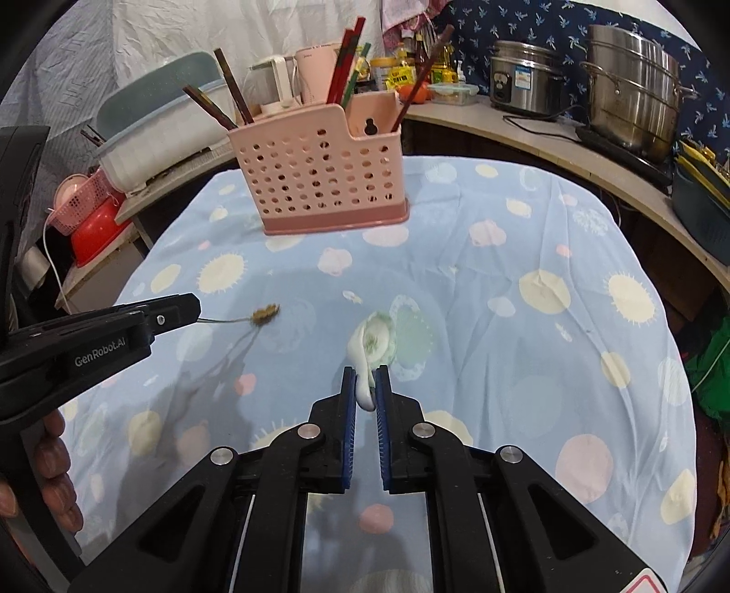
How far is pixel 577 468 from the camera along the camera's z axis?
0.121 metres

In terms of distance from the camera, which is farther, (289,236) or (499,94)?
(499,94)

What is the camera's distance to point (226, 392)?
0.199 metres

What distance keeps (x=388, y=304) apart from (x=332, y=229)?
13.6 cm

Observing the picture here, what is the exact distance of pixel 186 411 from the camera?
0.190 meters

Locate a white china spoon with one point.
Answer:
(372, 346)

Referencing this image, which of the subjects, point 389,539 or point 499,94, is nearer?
point 389,539

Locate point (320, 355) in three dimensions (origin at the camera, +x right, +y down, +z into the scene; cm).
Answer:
(-3.5, 3.7, 21.2)

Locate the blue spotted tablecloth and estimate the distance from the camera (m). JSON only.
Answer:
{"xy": [502, 319], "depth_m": 0.203}

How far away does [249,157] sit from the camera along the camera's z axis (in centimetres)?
26.4

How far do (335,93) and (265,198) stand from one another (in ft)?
0.502

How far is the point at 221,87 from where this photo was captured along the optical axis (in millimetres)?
473

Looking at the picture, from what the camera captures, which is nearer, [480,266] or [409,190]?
[480,266]

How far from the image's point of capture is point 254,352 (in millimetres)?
222

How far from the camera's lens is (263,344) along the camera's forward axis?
0.744 feet

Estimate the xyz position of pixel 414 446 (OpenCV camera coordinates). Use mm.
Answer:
(13, 38, 71)

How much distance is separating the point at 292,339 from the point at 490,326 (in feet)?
0.519

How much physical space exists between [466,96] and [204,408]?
1.015 metres

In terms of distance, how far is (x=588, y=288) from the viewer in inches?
8.12
